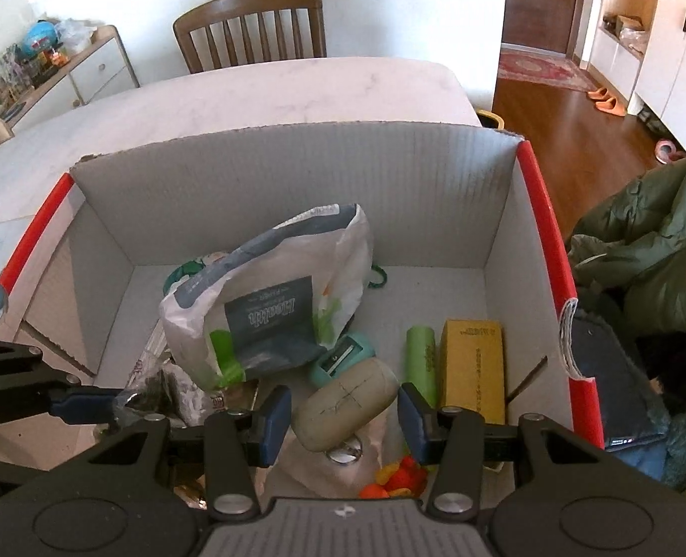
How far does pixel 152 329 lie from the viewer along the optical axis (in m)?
0.240

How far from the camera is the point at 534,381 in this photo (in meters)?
0.132

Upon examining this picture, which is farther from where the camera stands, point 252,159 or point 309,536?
point 252,159

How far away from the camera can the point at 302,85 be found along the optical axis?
424 millimetres

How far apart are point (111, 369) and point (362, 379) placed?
0.192 metres

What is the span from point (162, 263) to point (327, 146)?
167mm

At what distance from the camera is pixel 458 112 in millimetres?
364

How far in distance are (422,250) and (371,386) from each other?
0.117 metres

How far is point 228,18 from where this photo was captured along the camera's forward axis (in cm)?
86.9

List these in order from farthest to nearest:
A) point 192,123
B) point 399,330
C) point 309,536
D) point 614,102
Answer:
1. point 614,102
2. point 192,123
3. point 399,330
4. point 309,536

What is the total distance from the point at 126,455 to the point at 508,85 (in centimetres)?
239.5

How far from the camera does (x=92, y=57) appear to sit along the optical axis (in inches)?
33.55

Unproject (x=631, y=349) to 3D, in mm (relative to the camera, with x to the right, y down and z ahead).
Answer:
(426, 96, 426)

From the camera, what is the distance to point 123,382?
21.8 cm

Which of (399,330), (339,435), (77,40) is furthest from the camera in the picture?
(77,40)

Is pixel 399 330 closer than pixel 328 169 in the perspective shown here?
No

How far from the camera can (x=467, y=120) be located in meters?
0.354

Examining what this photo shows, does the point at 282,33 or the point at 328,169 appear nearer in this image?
the point at 328,169

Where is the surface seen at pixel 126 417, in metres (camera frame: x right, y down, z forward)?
(-0.099, 0.061, 0.141)

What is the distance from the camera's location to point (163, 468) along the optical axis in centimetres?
6.7

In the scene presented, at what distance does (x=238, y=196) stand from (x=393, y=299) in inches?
4.49

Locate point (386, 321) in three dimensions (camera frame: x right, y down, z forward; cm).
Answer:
(2.7, 2.6, 22.8)

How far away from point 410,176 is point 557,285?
0.100m
